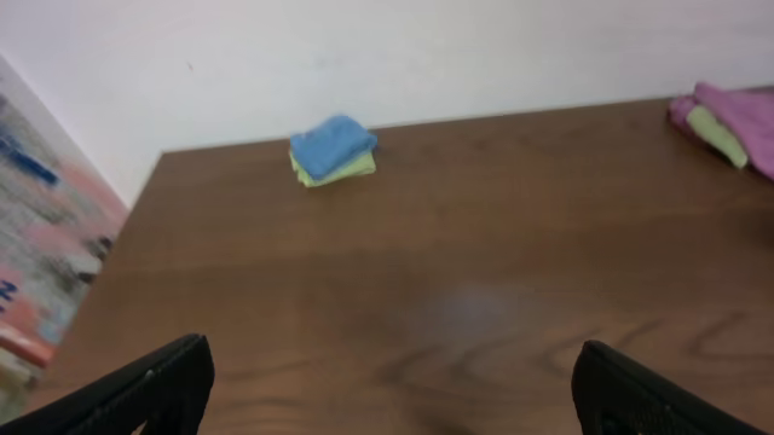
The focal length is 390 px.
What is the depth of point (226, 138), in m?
0.943
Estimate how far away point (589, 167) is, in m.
0.737
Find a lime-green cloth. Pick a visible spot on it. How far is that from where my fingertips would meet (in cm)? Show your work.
Where the fingertips would meet: pixel (385, 357), depth ≈ 9.5 cm
Lime-green cloth: pixel (710, 131), depth ≈ 72.2 cm
Ahead = object depth - fingertip depth = 72.2 - 9.5 = 62.7 cm
Right of the fingertips ≈ 59.7 cm
Down from the fingertips ≈ -19.6 cm
Distance = sqrt(ahead^2 + right^2 + down^2) = sqrt(62.7^2 + 59.7^2 + (-19.6)^2) = 88.8 cm
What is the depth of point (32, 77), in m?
0.818
